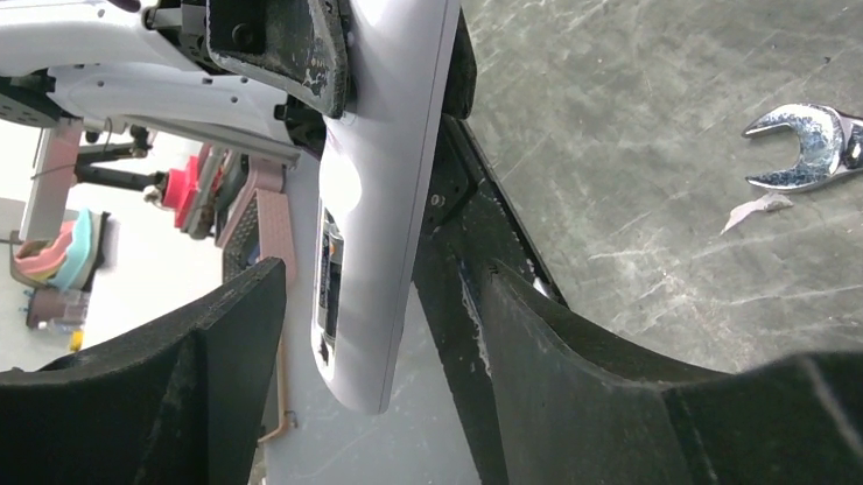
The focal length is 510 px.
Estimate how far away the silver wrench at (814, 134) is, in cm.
24.3
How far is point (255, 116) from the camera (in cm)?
41.7
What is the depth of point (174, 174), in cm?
140.1
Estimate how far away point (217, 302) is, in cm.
10.4
